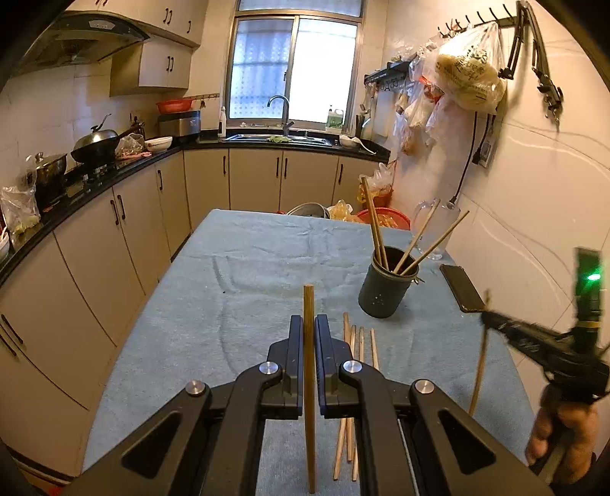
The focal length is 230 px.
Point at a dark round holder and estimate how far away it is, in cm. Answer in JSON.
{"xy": [382, 292], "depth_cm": 35.6}
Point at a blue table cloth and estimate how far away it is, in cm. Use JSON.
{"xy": [227, 297], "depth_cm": 38.4}
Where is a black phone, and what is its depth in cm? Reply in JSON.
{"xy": [469, 300], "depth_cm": 43.2}
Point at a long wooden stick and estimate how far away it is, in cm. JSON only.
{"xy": [407, 252], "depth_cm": 37.2}
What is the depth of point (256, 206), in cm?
164.0
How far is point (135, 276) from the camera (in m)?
1.041
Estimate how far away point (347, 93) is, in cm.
166.1
